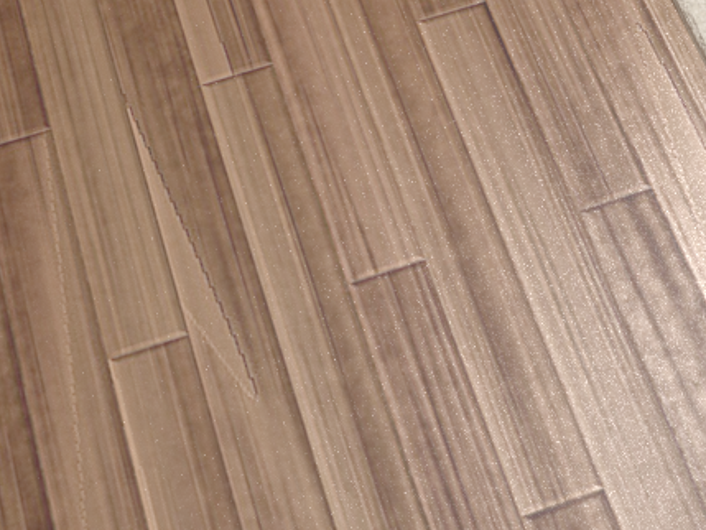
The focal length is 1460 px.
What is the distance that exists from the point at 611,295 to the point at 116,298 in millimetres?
515

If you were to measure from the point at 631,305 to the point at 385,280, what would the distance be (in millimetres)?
255

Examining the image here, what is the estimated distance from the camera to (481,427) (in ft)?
4.80

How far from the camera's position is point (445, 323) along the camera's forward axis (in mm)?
1509

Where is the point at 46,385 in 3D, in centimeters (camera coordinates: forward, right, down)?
(151, -31, 12)

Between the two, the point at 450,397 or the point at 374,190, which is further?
the point at 374,190

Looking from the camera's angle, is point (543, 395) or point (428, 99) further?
point (428, 99)

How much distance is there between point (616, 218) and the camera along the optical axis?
5.07ft

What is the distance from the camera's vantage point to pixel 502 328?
150 centimetres

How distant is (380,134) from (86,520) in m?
0.51

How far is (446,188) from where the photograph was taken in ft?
5.15

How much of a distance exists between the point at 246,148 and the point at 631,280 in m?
0.44

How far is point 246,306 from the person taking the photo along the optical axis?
1529 millimetres

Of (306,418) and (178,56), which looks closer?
(306,418)

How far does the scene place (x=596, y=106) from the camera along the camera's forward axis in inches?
63.0

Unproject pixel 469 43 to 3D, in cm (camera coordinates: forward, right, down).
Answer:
(164, 13, -25)

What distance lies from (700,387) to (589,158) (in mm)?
277

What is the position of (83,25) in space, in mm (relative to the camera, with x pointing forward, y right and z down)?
(1685, -313, -277)

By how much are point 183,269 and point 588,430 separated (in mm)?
451

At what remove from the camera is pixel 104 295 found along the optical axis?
1544 millimetres

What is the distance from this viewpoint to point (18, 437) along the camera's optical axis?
149 cm
